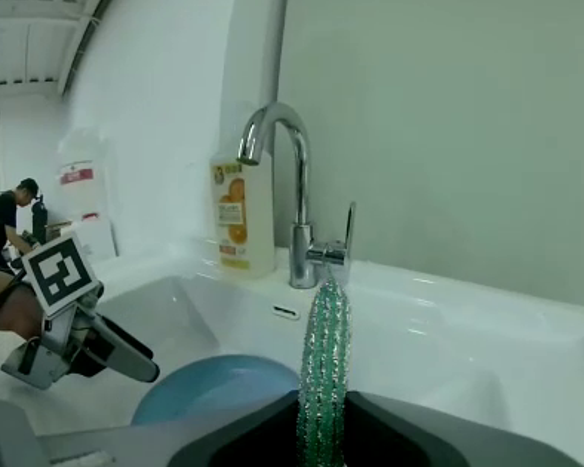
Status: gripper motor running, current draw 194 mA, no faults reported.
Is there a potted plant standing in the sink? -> No, there is no potted plant in the sink.
Distance to the spot at (148,297) exceeds distance to the scrubber at (325,402) by how much (cm)? Roughly is fine. Answer in JSON. -> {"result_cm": 34}
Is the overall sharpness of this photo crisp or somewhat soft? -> Somewhat soft
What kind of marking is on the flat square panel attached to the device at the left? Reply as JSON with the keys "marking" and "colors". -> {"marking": "square fiducial-style code", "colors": ["black", "white"]}
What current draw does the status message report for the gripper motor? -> 194 mA
